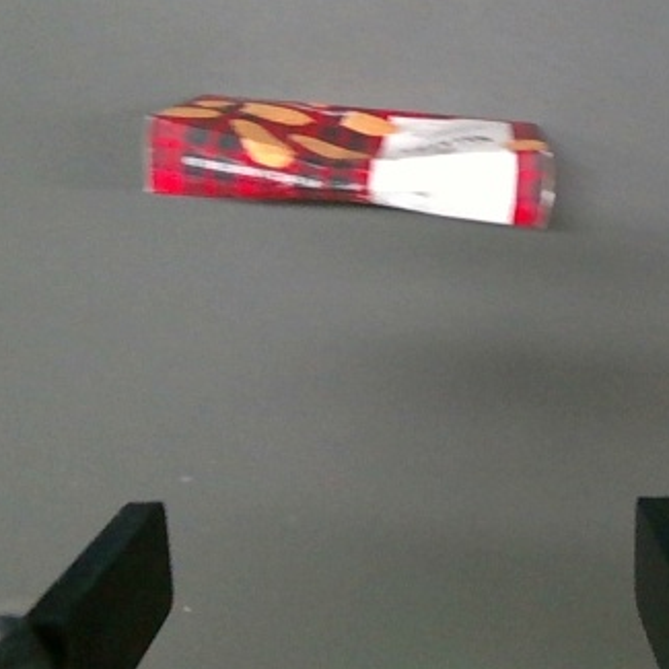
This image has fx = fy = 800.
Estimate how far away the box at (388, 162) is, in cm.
42.0
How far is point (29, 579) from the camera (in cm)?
61.1
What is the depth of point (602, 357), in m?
0.554
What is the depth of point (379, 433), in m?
0.572
